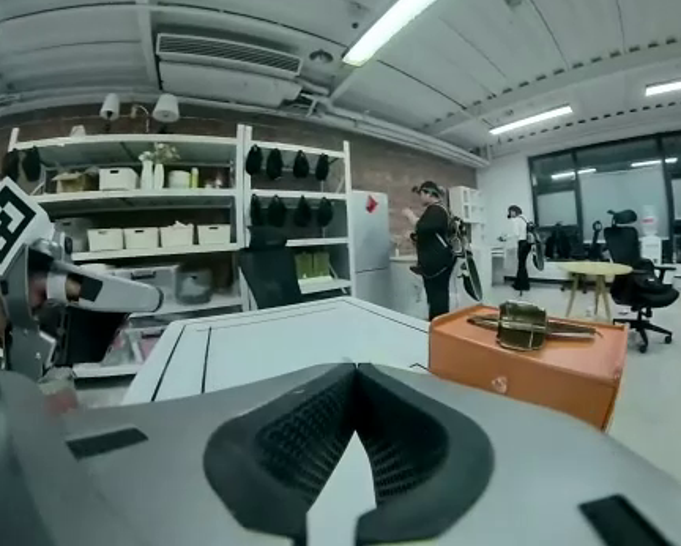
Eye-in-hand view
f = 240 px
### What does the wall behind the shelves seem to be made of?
Brick

### Does point (327, 269) appear deeper in the image than point (486, 215)? Return JSON.
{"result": false}

### Quick one: depth of point (456, 40) (meters)? No need to be exact. Return JSON.
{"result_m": 1.5}

### What is the distance between the orange box at (552, 374) and point (305, 272), measured point to point (meters)? No need to be exact. Return JSON.
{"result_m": 2.2}

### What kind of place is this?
It is an indoor workspace with shelves, office chairs and people in the background.

### Which is the more faraway one, point (494, 76) or the orange box at (552, 374)? Return JSON.
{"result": "point (494, 76)"}

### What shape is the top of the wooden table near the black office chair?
Round

